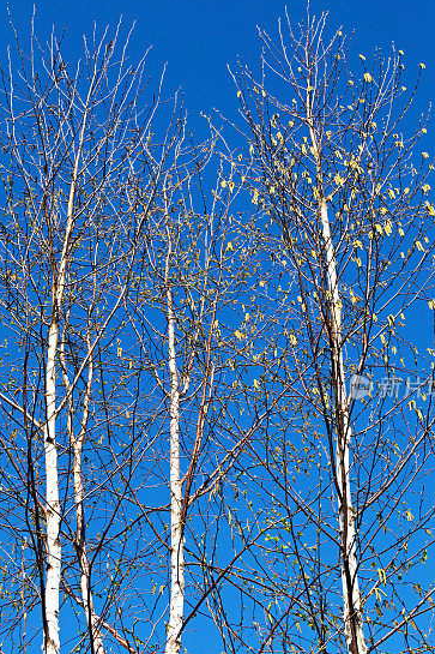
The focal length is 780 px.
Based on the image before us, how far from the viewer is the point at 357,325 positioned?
4.14 meters

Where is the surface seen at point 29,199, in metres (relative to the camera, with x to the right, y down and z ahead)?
(-1.35, -0.91, 5.71)

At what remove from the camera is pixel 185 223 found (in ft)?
22.0

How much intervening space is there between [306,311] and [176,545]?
228cm

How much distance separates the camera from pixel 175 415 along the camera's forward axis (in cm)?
567

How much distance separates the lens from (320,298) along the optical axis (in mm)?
3535

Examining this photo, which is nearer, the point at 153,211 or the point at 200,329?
the point at 200,329

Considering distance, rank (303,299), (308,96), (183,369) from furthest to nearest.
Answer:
(308,96) > (183,369) > (303,299)

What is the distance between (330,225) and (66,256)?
2023 mm

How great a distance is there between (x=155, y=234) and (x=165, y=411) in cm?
165

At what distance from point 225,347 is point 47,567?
192 cm

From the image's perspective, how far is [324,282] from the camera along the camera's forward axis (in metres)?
3.38

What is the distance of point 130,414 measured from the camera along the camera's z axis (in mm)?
5567

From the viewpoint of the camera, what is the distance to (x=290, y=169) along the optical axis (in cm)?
418

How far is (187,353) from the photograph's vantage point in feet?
17.4

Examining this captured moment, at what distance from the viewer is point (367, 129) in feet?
15.8

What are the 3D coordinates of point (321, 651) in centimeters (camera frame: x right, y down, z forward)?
(39, 121, 286)

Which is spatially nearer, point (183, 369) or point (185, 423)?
point (183, 369)

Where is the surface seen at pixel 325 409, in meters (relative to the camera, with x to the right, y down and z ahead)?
(0.40, 0.30, 2.85)

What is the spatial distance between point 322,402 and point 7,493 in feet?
8.98

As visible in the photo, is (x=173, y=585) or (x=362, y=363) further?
(x=173, y=585)

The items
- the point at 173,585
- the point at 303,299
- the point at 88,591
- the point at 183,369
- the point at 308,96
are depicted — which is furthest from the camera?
the point at 308,96

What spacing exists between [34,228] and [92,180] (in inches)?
38.1
